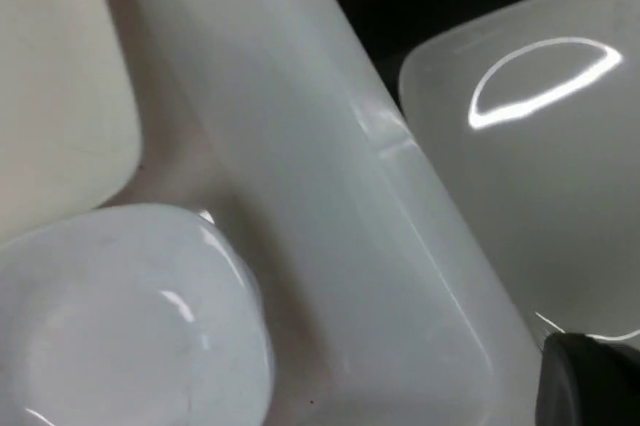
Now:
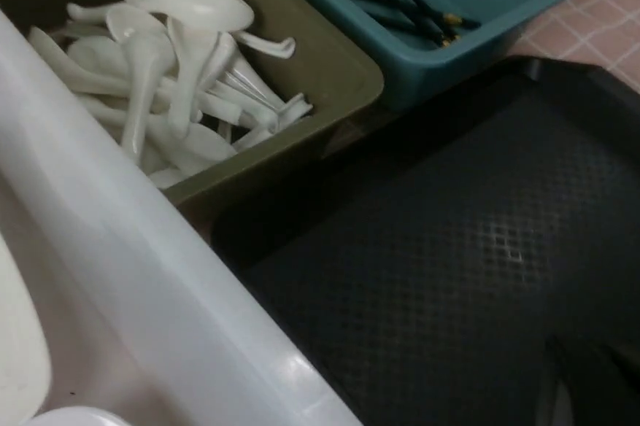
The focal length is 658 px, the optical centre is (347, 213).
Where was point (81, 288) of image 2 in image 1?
[160, 53]
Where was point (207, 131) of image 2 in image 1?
out of view
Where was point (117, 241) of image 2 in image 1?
[233, 10]
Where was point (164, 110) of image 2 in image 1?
out of view
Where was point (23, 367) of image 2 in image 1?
[94, 133]
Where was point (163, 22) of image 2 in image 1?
out of view
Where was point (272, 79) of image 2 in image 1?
out of view
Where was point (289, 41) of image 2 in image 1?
out of view
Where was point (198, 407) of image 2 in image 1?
[289, 220]
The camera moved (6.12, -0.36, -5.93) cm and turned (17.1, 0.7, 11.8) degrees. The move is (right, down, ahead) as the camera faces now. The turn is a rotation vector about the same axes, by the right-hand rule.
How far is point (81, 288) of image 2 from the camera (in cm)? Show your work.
Match in image 1: (160, 53)
Lens distortion: small
With the camera's turn undone = (160, 53) rotated by (-17.1, -0.7, -11.8) degrees = (146, 293)
Disparity in x = 146 - 81 = 65 px
Pixels from centre = 146 - 347 = -201 px
Depth = (focal length × move right - pixels from centre × move ahead) / disparity = (658 × 6.12 - (-201) × (-5.93)) / 65 = (4026.96 - 1191.93) / 65 = 2835.03 / 65 = 43.6 cm
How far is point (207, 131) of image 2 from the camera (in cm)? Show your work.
Match in image 1: out of view, so can't triangulate
Depth by eye ≈ 47.1 cm
